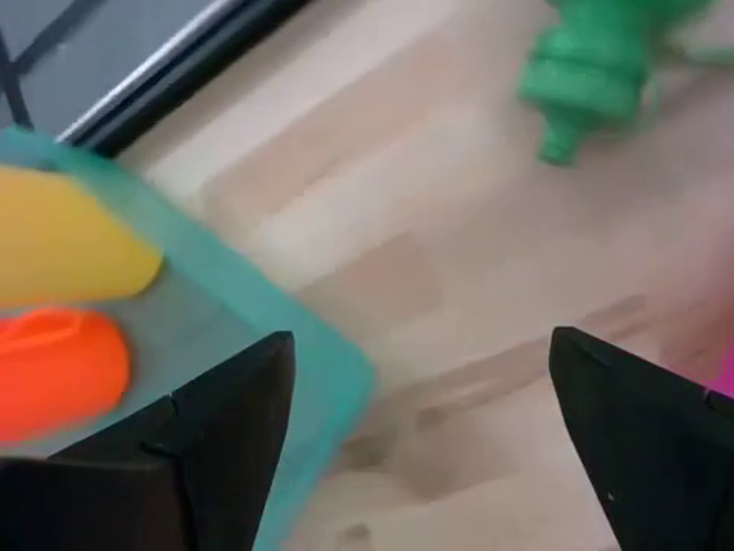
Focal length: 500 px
To place the orange bottle @ (8, 380) at the green bottle @ (589, 68), the robot would have to move it horizontally to the right in the image.
In this shot, the vertical image direction of the green bottle @ (589, 68) with respect to the orange bottle @ (8, 380) is up.
